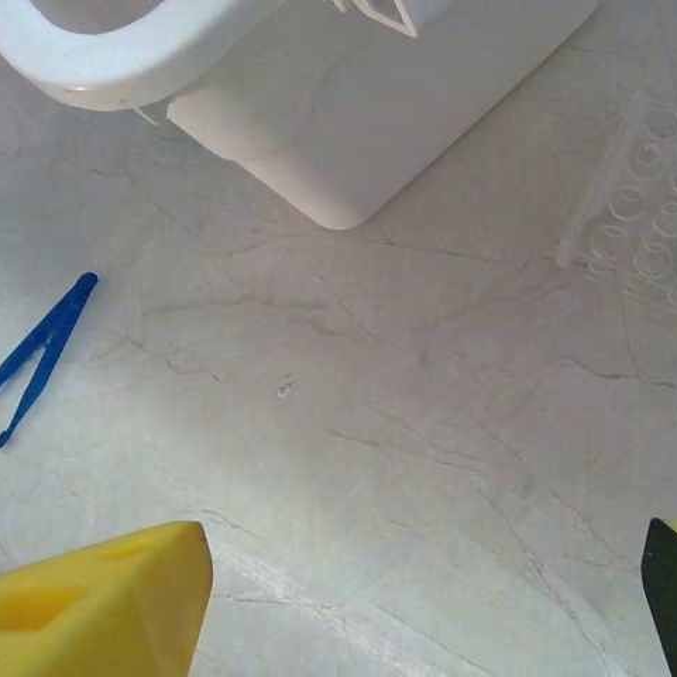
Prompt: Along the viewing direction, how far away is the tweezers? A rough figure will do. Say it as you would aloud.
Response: thirty-one centimetres

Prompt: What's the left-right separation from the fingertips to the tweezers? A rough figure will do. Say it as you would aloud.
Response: twenty-one centimetres left

